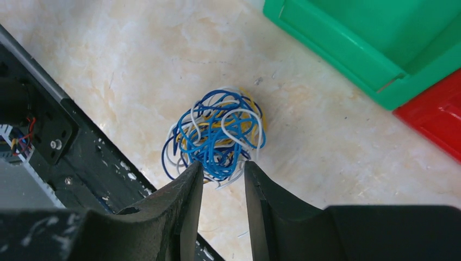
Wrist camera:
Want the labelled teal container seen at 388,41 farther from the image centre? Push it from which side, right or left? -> left
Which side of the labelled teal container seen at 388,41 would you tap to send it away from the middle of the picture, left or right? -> left
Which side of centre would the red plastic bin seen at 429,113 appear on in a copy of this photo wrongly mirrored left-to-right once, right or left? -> left
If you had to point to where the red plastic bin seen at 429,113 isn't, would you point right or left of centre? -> left
